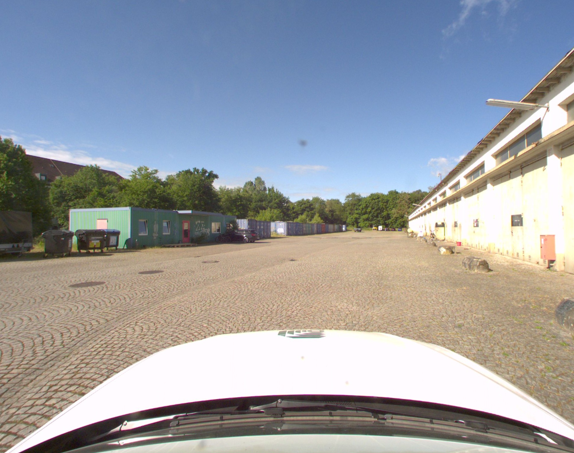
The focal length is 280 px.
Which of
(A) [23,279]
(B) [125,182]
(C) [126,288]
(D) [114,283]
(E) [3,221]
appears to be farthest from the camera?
(B) [125,182]

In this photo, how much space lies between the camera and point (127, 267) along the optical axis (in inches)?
482

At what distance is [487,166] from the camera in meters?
14.1

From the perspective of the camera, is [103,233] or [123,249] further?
[123,249]

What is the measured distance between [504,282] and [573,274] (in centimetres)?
259

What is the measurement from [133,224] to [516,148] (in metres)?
22.9

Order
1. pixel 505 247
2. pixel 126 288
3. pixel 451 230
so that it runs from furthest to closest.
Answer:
pixel 451 230 > pixel 505 247 > pixel 126 288

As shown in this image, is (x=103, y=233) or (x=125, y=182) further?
(x=125, y=182)

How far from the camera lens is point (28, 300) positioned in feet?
21.7

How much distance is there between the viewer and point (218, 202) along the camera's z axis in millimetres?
66554

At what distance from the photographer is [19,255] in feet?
50.0

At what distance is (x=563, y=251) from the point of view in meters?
8.03

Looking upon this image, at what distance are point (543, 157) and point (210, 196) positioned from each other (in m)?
61.0

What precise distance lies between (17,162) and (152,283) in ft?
132

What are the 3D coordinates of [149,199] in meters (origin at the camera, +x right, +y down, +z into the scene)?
(-23.15, -4.42, 48.68)

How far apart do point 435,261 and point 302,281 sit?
21.1 ft

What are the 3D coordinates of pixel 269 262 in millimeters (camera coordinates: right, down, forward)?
(-808, 1672, 13159)

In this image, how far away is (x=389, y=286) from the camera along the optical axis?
272 inches

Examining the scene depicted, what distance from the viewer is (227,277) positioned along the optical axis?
9471 millimetres

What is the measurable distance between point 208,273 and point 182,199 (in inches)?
1898

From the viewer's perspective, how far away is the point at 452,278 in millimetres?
7637

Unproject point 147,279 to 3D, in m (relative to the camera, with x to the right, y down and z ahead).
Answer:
(-4.28, 1.63, 8.90)

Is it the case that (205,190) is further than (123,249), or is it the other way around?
(205,190)
